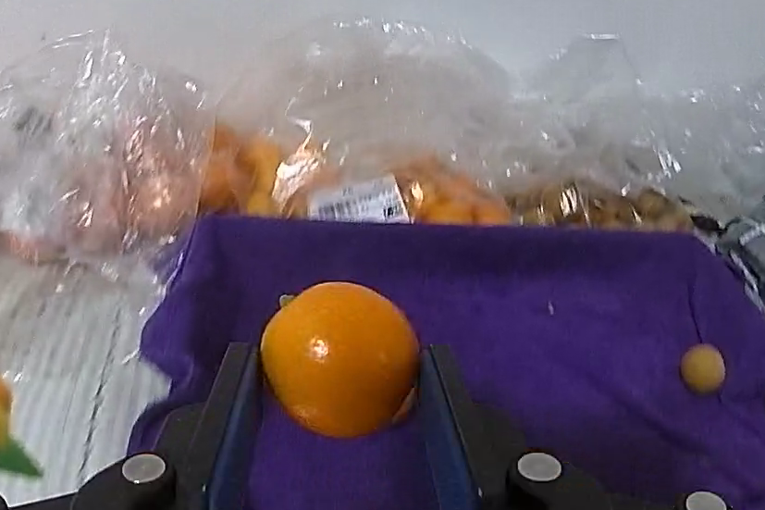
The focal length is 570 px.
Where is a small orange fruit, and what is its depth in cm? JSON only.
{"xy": [339, 356], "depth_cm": 10.8}
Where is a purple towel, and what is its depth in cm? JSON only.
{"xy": [571, 331], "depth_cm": 30.1}
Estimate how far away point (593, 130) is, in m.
0.371
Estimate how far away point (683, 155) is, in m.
0.328
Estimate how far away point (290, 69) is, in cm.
36.4
